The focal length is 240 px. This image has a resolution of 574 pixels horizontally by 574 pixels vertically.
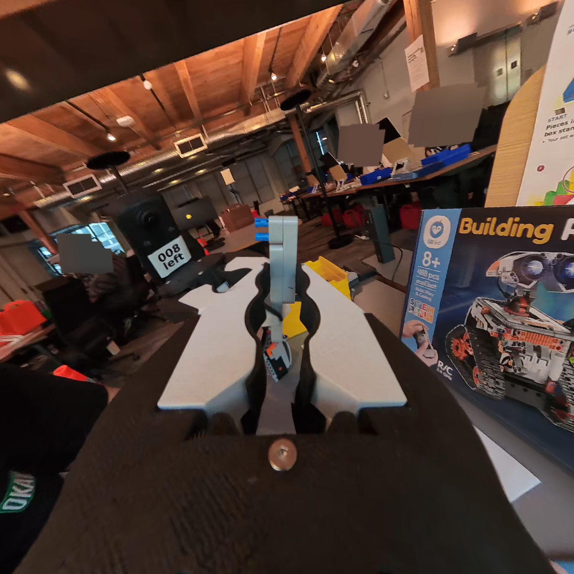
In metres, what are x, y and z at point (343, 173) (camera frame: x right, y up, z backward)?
(0.804, 1.597, -3.399)

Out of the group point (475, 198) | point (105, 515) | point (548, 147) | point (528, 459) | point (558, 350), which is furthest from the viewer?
point (475, 198)

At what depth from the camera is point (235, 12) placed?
2192mm

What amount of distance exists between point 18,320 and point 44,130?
11.831 feet

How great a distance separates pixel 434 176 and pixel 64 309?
3207 mm

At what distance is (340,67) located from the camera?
4703 millimetres

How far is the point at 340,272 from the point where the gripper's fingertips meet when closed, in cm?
46.0

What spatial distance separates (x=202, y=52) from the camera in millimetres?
2240

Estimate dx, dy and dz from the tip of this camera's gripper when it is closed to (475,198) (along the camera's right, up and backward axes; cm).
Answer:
(178.6, 82.0, -212.7)

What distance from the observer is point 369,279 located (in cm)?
71.6

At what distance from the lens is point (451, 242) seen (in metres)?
0.310

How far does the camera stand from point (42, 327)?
91.87 inches

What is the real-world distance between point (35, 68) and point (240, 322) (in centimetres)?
339.7

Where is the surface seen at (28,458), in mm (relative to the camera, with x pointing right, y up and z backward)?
(-301, -200, -281)

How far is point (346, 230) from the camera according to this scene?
13.424 ft

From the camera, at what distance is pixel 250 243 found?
1.737m

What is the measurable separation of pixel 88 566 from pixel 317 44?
626.5 cm

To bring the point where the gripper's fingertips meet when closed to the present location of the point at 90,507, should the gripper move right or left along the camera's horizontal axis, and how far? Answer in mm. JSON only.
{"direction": "left", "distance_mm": 36}

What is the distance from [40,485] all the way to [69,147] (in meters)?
6.323

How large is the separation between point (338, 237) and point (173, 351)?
3582mm

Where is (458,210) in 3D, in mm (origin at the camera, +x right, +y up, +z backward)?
(213, 95, -299)

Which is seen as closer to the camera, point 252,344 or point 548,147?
point 252,344

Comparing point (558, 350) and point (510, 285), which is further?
point (510, 285)

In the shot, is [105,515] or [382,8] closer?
[105,515]

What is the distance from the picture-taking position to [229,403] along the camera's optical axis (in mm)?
67

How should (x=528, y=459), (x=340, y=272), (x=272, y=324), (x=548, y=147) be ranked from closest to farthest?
(x=272, y=324) < (x=528, y=459) < (x=548, y=147) < (x=340, y=272)

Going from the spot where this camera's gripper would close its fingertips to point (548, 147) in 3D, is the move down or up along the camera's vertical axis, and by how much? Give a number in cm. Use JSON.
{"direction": "up", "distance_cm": 14.4}
